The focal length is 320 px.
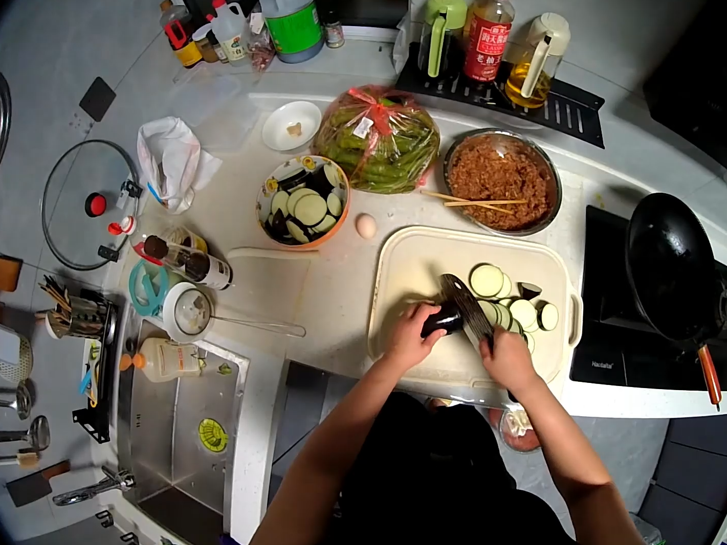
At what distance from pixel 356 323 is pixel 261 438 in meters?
0.349

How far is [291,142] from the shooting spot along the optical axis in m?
0.743

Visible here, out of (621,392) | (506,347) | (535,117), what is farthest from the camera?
(621,392)

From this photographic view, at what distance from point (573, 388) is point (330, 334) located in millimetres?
546

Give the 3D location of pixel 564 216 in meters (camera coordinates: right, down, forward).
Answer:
(0.476, -0.138, 0.633)

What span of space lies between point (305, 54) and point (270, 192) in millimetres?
362

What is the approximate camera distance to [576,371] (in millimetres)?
554

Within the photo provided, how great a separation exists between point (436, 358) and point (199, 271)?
52.8 cm

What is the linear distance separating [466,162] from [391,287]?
0.329 metres

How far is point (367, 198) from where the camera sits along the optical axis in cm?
70.9

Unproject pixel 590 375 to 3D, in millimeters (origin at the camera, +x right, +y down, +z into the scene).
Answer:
(500, 237, 544)

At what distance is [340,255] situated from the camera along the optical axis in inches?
26.78

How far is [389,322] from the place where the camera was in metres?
0.616

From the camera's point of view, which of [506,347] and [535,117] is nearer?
[506,347]

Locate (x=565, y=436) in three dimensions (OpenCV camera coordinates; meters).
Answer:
(0.261, 0.225, 0.316)

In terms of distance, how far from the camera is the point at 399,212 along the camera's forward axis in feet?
2.233

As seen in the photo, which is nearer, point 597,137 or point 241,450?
point 597,137

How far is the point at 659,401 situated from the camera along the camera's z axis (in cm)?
48.8

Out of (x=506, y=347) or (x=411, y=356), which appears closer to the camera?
(x=506, y=347)

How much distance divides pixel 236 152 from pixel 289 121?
0.173 metres

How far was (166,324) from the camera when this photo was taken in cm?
61.6

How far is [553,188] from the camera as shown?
594 millimetres

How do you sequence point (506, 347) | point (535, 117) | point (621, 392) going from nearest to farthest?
point (506, 347)
point (535, 117)
point (621, 392)
